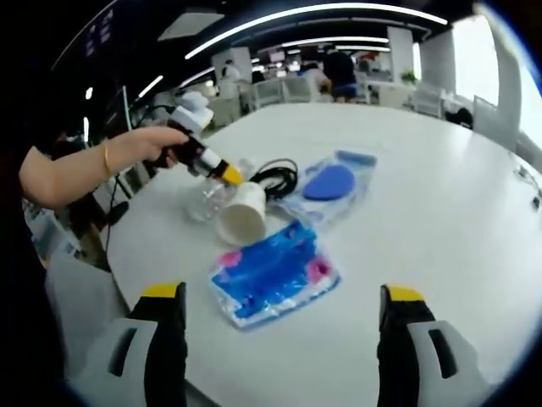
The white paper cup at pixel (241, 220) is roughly 6 cm across.
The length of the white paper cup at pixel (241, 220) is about 9 cm.
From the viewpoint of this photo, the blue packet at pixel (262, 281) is 19 cm away.
